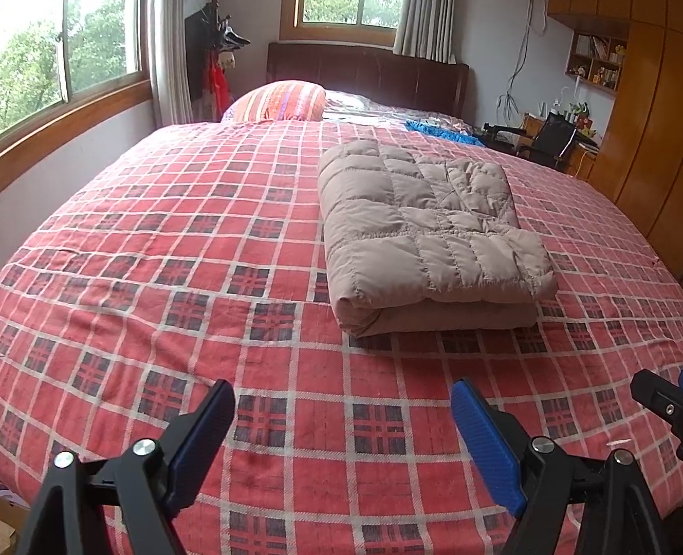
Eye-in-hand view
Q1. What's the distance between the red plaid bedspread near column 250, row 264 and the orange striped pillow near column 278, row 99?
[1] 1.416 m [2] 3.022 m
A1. 1

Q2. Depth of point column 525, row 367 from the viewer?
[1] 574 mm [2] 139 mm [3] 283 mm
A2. 3

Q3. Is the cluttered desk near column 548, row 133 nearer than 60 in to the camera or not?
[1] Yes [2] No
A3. 2

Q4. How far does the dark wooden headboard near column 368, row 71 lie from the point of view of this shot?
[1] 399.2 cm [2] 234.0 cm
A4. 2

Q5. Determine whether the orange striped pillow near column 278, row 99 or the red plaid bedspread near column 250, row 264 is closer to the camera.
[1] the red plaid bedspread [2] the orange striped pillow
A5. 1

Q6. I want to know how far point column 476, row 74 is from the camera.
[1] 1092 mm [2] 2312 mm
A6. 2

